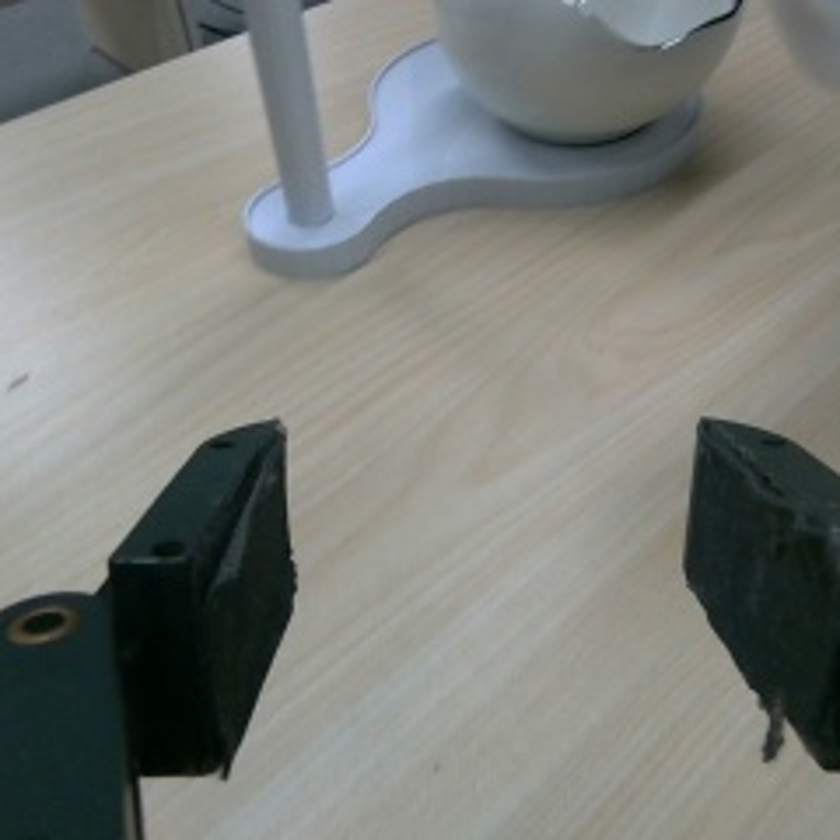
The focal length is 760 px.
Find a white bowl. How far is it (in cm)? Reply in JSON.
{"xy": [575, 64], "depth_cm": 29.5}
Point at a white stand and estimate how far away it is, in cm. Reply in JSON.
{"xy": [439, 159], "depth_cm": 34.5}
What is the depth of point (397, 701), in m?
0.20
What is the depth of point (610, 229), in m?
0.33
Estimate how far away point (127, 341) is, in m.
0.29
